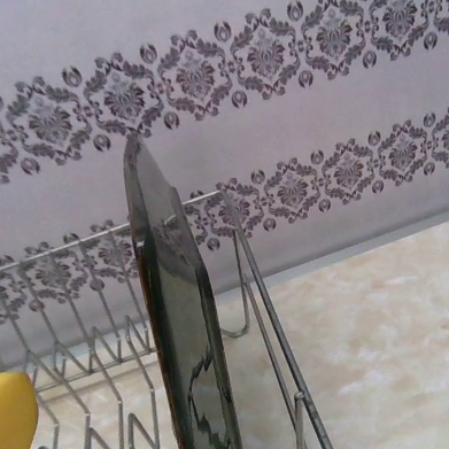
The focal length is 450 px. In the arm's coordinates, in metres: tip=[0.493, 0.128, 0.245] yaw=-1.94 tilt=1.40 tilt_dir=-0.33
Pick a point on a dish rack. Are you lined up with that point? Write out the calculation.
Dish rack: pixel (117, 342)
Where the gripper would land, going straight down: below the picture
Gap right in the picture ≈ -0.188 m
Gap up in the picture ≈ 0.232 m
Picture right, in the arm's axes = (cos(yaw), sin(yaw)) = (cos(-1.94), sin(-1.94)) = (-0.361, -0.933)
Picture up, in the arm's axes = (-sin(yaw), cos(yaw)) = (0.933, -0.361)
Move = gap right × picture right + gap up × picture up = -0.188 × (-0.361, -0.933) + 0.232 × (0.933, -0.361) = (0.284, 0.092) m
Goal = tip + move = (0.493, 0.128) + (0.284, 0.092) = (0.777, 0.220) m
Length of the move = √(0.284² + 0.092²) = 0.299 m
Lined up (within 0.02 m)? 0.299 ≥ 0.02, so no
